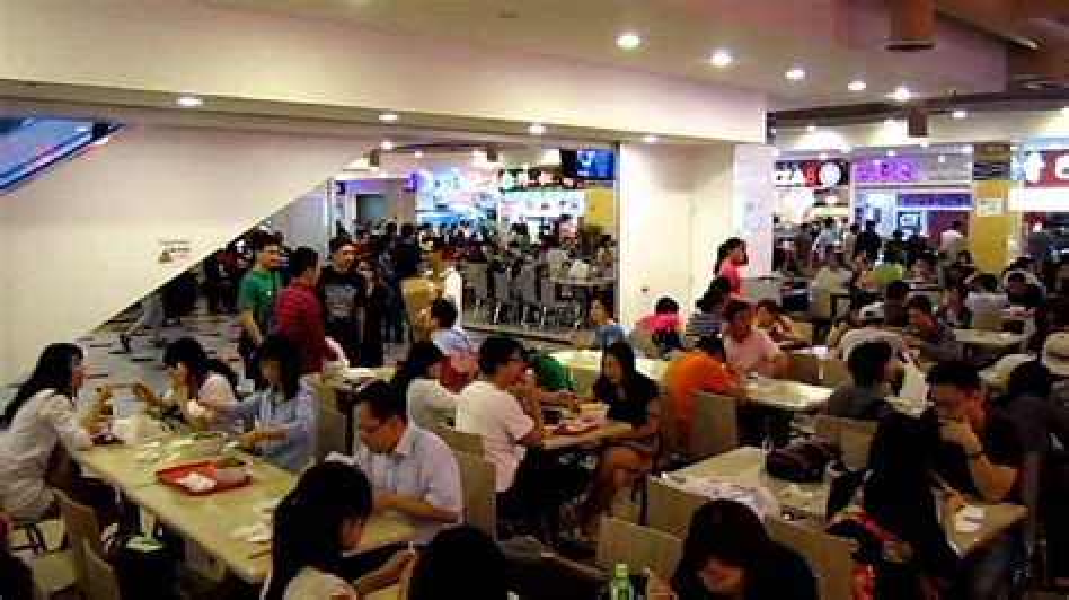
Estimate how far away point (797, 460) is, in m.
3.961
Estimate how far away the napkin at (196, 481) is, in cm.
371.3
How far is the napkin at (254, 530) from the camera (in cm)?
319.9
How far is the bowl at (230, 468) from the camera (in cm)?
377.0
